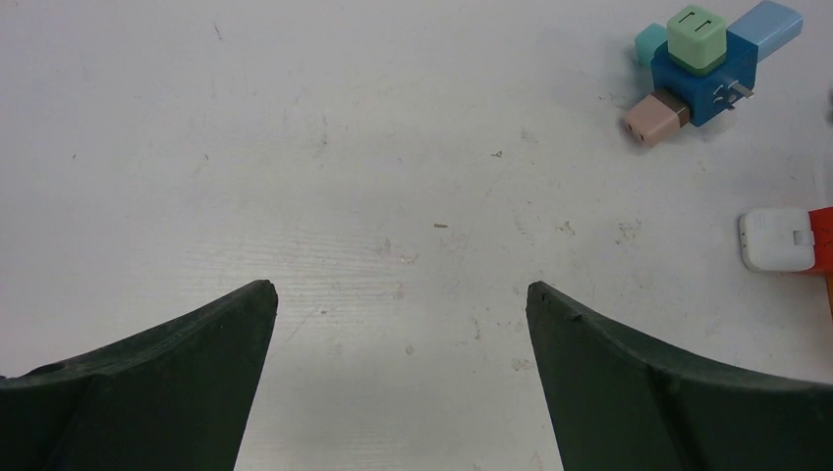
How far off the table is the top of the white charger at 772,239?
approximately 3.7 centimetres
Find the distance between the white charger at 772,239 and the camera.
approximately 42.4 centimetres
